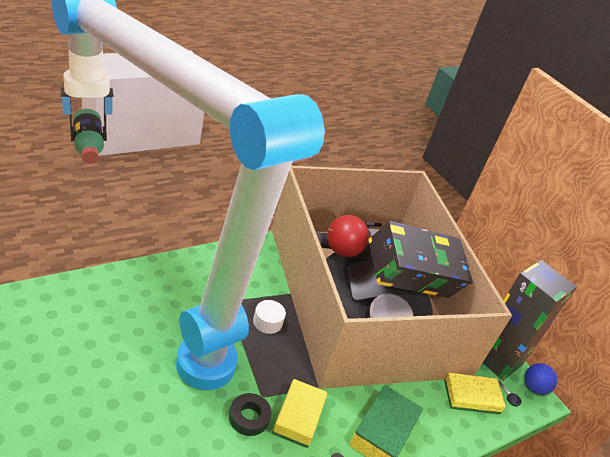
how far is the box at column 528, row 316 from the ball at column 540, row 378 in real life
(Unit: inches) A rough figure will do. 5
How far would I have to move to get from the spot at pixel column 494, row 157 to the sponge at column 386, row 425 in a straight line, in inches? A rough figure will do. 33
i need the depth for the ball at column 540, row 378
(Unit: inches) A rough figure will do. 45
